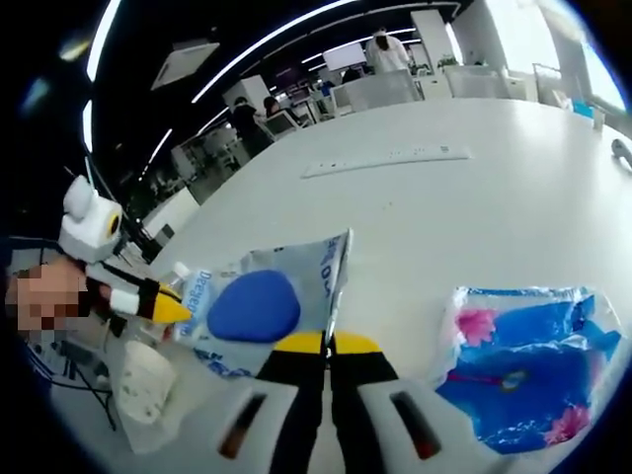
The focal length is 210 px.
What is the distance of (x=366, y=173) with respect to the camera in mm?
298

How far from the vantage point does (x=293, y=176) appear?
1.357ft

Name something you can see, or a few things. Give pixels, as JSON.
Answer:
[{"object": "blue floral packet", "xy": [523, 360]}]

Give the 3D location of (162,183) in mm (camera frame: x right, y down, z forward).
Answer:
(-4130, -1451, 3932)

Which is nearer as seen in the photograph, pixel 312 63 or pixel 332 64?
pixel 332 64

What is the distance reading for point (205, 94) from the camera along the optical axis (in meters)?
3.828

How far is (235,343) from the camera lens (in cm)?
15.2

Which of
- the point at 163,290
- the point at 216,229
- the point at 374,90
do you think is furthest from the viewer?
the point at 374,90

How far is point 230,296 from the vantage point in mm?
187

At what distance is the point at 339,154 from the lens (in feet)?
1.343

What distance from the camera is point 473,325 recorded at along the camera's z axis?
0.094 m

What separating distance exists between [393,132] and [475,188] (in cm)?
28.6

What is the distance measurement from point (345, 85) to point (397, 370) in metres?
1.385

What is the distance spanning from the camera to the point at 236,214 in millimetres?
389

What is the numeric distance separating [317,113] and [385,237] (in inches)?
145.59

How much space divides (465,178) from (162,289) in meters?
0.382

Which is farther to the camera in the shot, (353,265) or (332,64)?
(332,64)

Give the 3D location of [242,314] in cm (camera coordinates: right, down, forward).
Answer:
(-7.3, 6.6, 16.5)
